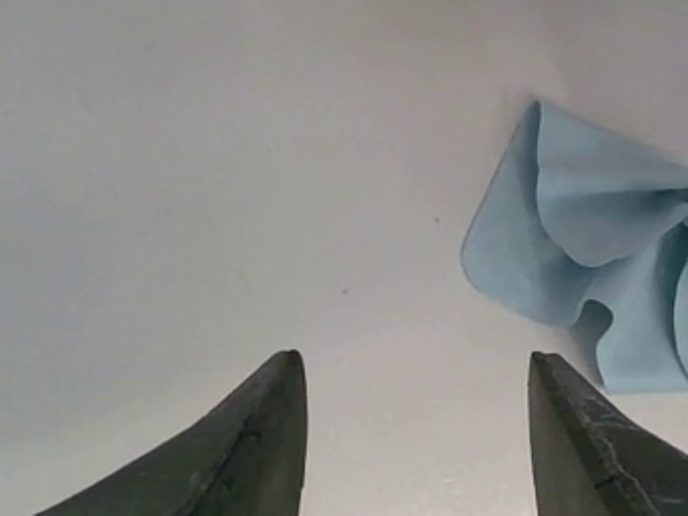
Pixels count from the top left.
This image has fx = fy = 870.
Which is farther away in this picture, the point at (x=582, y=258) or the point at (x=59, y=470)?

the point at (x=582, y=258)

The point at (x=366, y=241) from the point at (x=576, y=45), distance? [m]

0.105 m

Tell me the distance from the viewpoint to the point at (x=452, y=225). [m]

0.270 m

